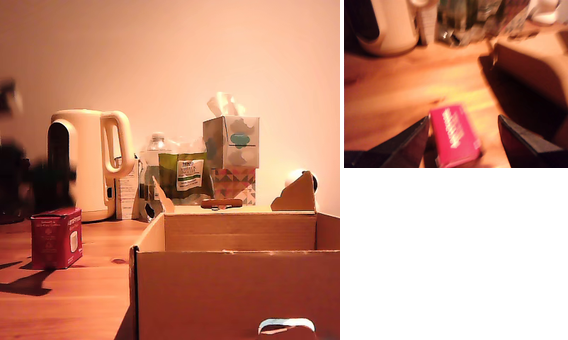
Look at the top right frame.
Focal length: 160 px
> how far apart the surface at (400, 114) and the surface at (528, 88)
7.6 inches
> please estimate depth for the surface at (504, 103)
8.9 inches
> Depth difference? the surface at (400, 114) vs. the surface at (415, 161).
4.5 inches
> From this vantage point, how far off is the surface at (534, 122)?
7.9 inches
